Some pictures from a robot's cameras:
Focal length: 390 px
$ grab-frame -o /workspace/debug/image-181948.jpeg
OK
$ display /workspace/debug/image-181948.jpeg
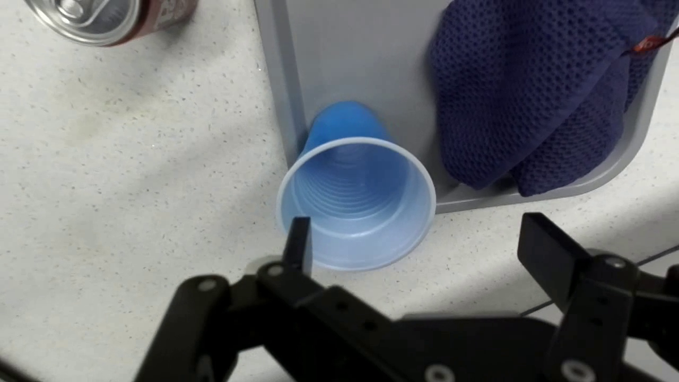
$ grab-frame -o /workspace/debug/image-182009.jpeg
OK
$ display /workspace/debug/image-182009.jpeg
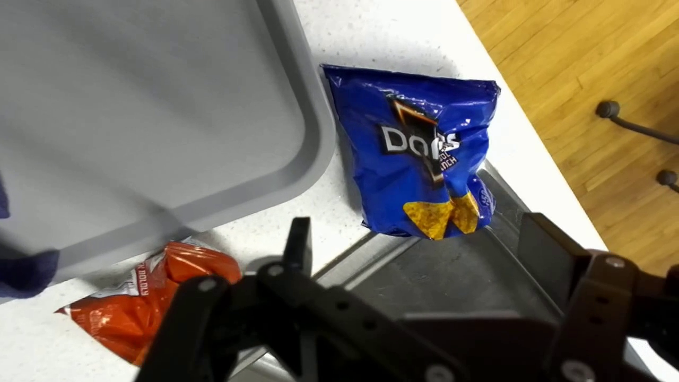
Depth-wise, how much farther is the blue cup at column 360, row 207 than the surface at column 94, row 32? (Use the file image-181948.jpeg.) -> 10.0cm
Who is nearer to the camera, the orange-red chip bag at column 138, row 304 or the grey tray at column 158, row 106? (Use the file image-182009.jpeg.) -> The grey tray
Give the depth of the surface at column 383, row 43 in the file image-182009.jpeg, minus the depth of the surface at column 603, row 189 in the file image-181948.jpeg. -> -11.6cm
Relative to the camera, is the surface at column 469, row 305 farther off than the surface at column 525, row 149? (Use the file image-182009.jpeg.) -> Yep
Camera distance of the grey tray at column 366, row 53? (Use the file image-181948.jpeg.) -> 29.8cm
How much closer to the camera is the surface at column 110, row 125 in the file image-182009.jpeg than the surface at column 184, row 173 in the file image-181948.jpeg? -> 8.4cm
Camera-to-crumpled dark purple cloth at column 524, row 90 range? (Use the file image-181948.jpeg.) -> 24.8cm
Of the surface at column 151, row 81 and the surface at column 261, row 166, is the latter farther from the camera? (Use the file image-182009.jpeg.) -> Yep
